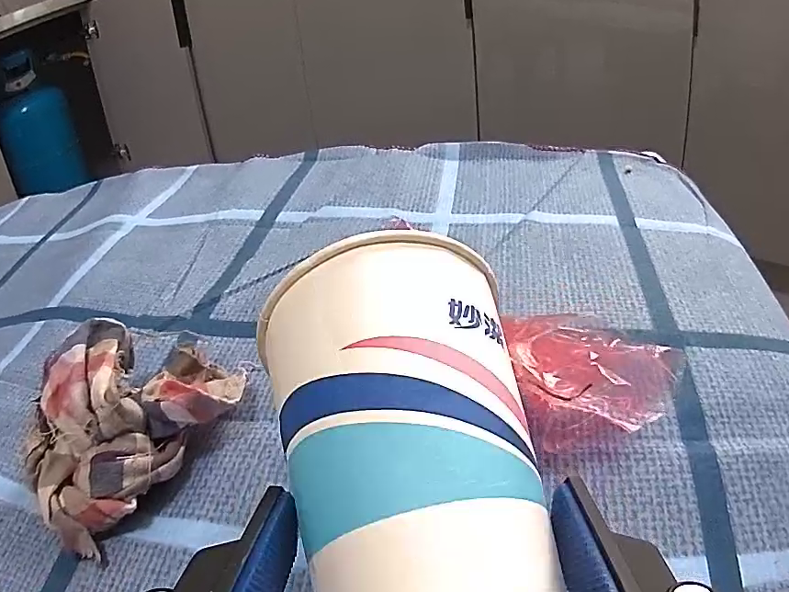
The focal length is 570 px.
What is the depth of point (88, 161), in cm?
167.1
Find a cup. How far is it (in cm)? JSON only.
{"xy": [412, 468], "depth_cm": 10.1}
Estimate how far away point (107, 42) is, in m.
1.407
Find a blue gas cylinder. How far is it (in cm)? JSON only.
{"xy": [35, 123], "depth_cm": 141.1}
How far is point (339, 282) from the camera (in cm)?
12.8
